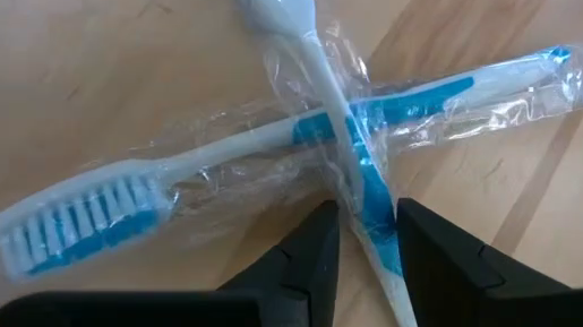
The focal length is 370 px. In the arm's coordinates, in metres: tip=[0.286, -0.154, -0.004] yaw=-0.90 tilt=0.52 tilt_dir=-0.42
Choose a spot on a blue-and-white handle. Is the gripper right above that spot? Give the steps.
Blue-and-white handle: at (369, 192)
Going straight down, the gripper lands at: (371, 209)
Error right in the image ~ -0.003 m
Error up in the image ~ 0.006 m
Image right, in the arm's axes = (cos(yaw), sin(yaw)) = (cos(-0.90), sin(-0.90)) = (0.622, -0.783)
Image up, in the arm's axes = (-sin(yaw), cos(yaw)) = (0.783, 0.622)
Move = error right * image right + error up * image up = -0.003 * (0.622, -0.783) + 0.006 * (0.783, 0.622) = (0.003, 0.006) m
New position = tip + move = (0.286, -0.154) + (0.003, 0.006) = (0.289, -0.148) m
Length of the move = sqrt(0.003**2 + 0.006**2) = 0.007 m
Lined up (within 0.02 m)? 0.007 < 0.02, so yes
